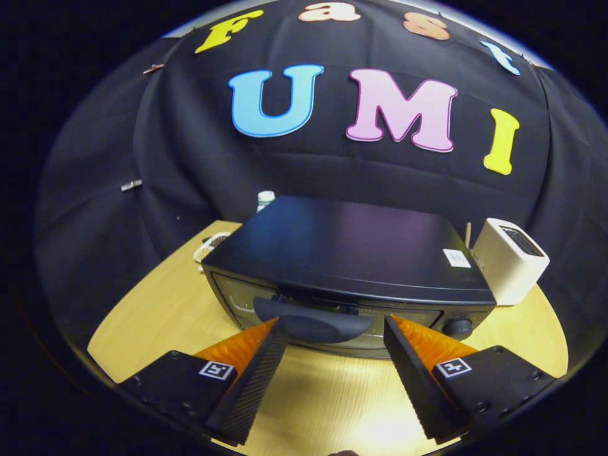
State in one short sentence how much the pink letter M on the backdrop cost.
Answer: I can't tell from the photo what the pink letter M cost.
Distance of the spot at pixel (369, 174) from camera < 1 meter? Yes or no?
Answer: yes
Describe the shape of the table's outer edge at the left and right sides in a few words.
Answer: Rounded and curved
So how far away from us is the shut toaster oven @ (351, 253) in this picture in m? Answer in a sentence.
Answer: I'd estimate 0.229 meters.
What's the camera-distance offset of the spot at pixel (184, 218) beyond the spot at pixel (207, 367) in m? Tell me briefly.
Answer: By about 0.679 meters.
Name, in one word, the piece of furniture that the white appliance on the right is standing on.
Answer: Table
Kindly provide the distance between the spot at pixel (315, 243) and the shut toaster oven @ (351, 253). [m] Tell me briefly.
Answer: roughly 0.046 meters
